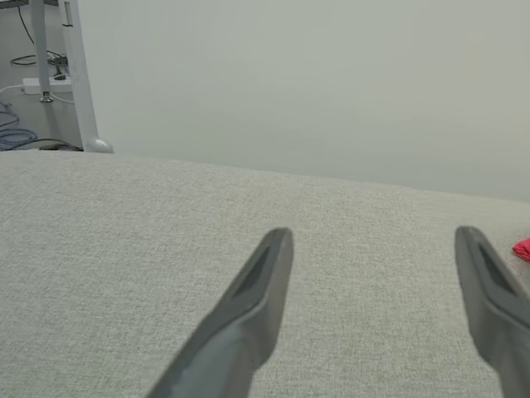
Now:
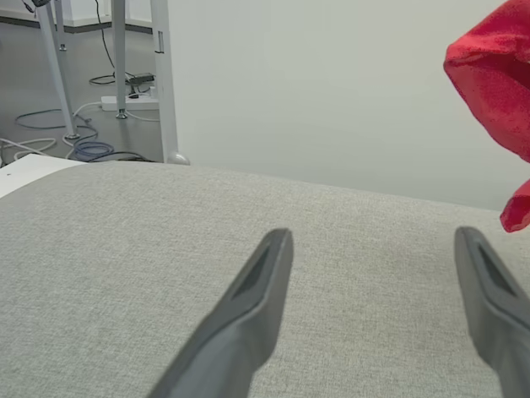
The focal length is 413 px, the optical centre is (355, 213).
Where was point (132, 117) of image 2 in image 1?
[59, 101]
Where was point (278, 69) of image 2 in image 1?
[204, 43]
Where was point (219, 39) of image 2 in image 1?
[134, 10]
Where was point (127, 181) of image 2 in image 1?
[19, 174]
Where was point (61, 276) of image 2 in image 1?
out of view
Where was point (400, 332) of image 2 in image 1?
[326, 337]
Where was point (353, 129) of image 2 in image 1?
[291, 109]
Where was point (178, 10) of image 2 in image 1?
out of view
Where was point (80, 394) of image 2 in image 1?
out of view
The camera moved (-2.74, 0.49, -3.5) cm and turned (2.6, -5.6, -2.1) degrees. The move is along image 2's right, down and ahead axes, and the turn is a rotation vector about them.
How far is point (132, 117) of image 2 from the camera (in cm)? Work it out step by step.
Same point in image 1: (59, 101)
Lens distortion: too large to triangulate
Estimated depth ≈ 151.6 cm
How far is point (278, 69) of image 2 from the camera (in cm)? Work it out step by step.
Same point in image 1: (204, 43)
Lens distortion: small
Without the rotation = (204, 43) rotated by (-2.6, 5.6, 2.1) degrees = (256, 65)
Disparity in x = 256 − 278 = -22 px
Pixels from centre = 256 − 355 = -99 px
Depth = (focal length × move right − pixels from centre × move ahead) ÷ disparity = (413 × (-2.74) − (-99) × (-3.5)) ÷ (-22) = (-1131.62 − 346.5) ÷ (-22) = -1478.12 ÷ (-22) = 67.2 cm
